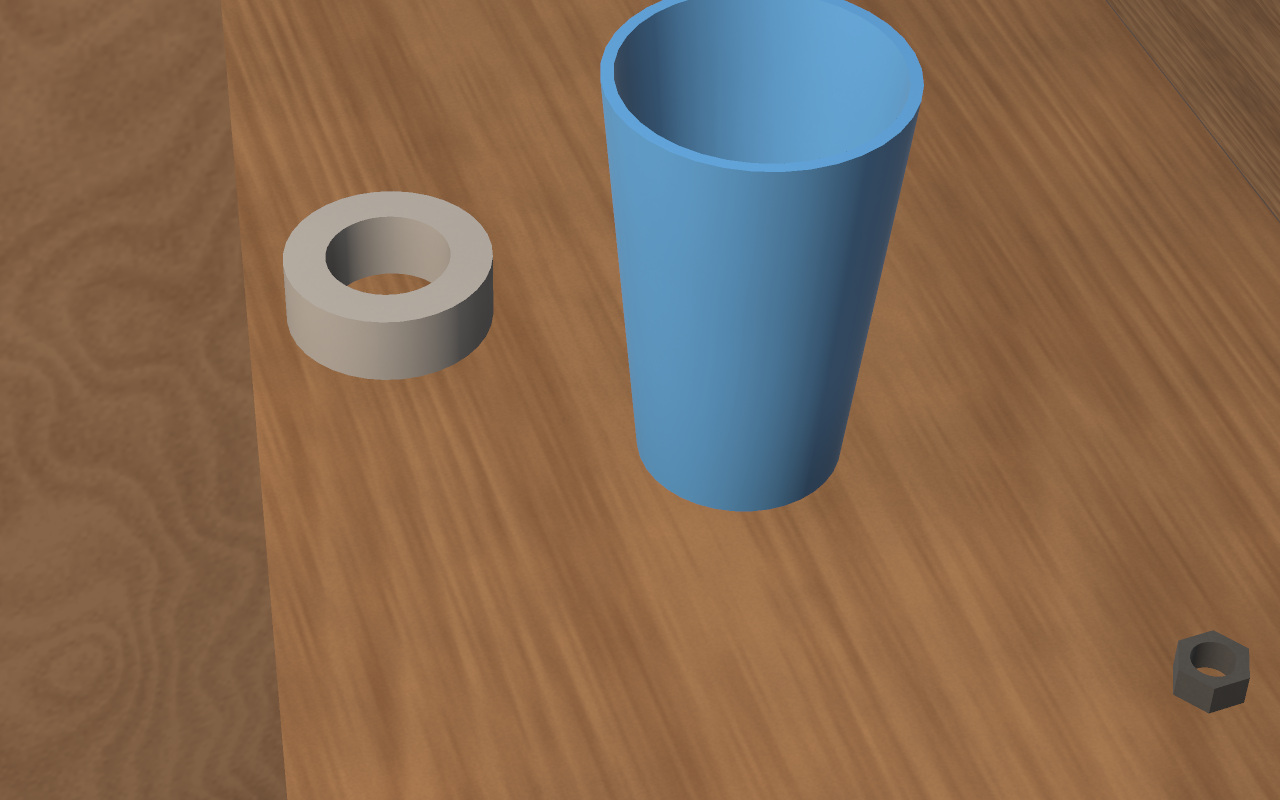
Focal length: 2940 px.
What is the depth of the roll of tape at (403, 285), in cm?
73.9
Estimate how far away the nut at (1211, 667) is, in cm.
69.0
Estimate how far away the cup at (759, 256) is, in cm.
67.4
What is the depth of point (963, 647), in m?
0.68
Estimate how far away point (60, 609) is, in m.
0.54
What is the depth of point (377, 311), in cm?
73.6
